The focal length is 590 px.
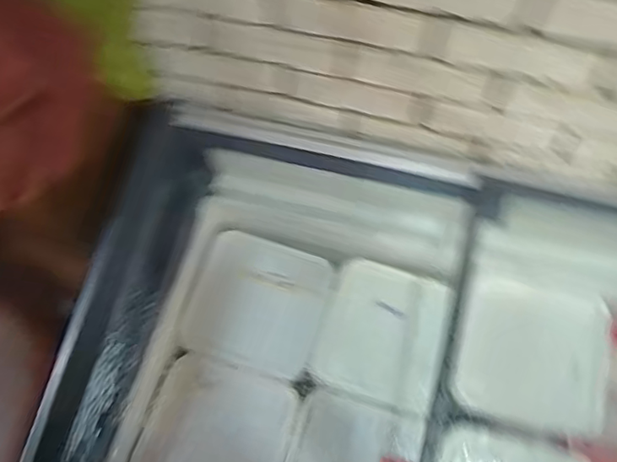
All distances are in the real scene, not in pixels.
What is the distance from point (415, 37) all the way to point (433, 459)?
53.2 cm

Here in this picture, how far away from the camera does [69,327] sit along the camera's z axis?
81.3 centimetres

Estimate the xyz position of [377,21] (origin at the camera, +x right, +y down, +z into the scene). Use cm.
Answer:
(8.4, -25.3, 70.8)

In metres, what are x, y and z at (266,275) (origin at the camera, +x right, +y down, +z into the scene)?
(-0.074, 0.078, 1.037)

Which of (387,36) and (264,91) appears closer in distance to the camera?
(387,36)

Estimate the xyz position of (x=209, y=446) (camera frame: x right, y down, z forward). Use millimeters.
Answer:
(-158, 347, 954)

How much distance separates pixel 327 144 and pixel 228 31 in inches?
9.62

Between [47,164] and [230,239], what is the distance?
0.425m

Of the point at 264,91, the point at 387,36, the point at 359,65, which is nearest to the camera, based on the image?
the point at 387,36

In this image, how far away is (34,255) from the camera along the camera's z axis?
4.432 ft

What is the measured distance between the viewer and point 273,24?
772 mm

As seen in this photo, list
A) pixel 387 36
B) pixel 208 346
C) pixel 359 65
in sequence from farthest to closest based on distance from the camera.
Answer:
pixel 208 346
pixel 359 65
pixel 387 36

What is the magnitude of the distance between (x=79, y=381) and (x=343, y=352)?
1.358ft

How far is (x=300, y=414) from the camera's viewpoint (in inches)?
38.04

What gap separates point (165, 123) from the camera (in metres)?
0.899

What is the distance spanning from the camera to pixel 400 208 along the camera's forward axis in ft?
3.356

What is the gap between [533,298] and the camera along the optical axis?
3.111 ft

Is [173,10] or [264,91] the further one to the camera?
[264,91]

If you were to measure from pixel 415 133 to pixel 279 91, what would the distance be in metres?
0.212

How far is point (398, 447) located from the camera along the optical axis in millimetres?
938

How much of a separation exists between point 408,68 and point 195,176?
412 mm

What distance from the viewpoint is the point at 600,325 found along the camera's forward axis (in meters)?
0.921
